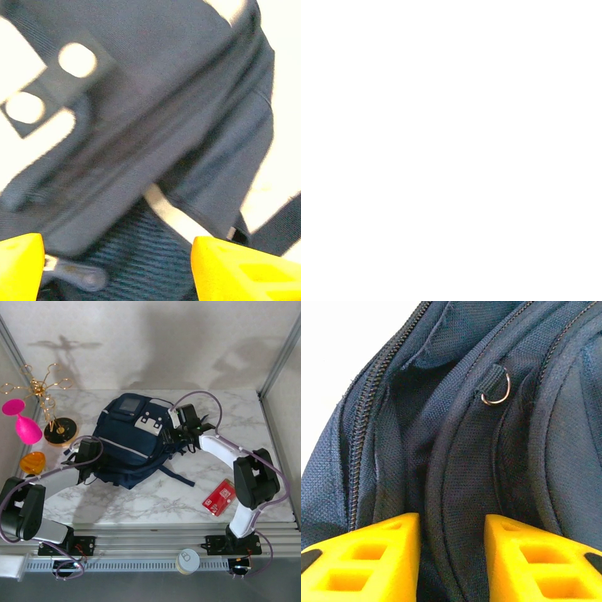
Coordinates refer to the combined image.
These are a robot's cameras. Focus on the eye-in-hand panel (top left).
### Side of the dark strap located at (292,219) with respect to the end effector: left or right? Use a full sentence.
The side of the gripper that the dark strap located at (292,219) is on is the right.

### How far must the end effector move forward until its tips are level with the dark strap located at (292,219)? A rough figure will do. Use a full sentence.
The dark strap located at (292,219) lies ahead of the gripper tips, along the gripper axis, by 86mm.

